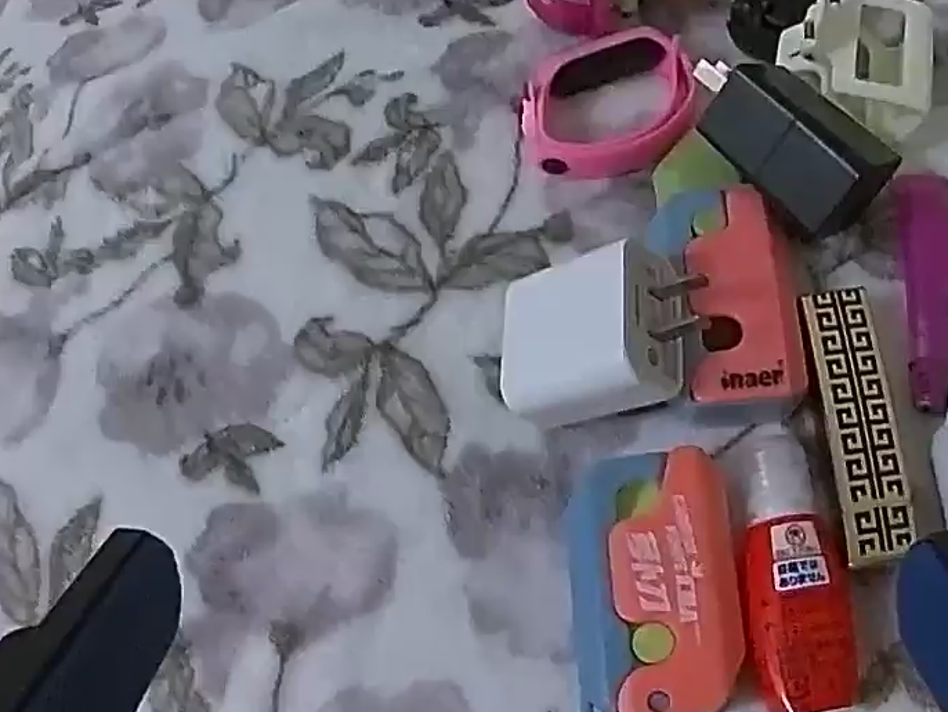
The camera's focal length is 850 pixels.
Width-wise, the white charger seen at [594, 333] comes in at 0.052 metres.
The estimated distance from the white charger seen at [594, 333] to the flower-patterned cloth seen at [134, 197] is 0.205 metres.
